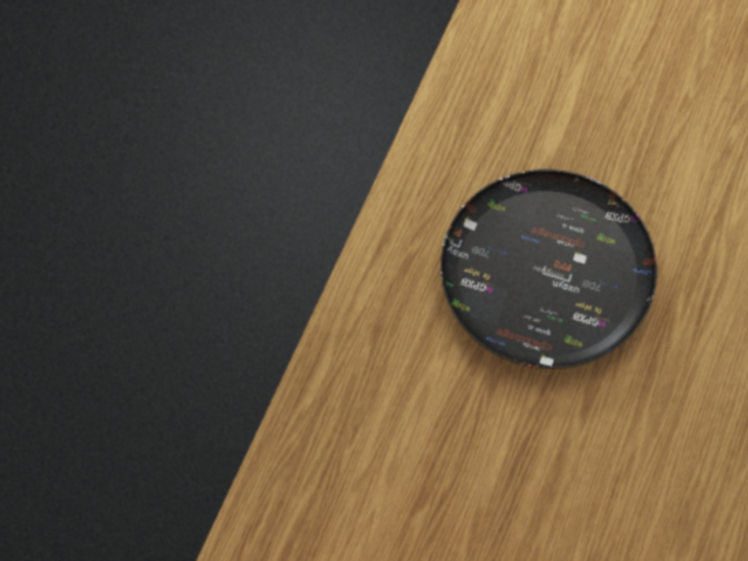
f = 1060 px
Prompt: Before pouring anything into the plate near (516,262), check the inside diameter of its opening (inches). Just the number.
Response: 7

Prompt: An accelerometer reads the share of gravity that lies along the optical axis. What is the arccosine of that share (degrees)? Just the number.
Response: 23

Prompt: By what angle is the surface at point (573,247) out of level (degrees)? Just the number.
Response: 0

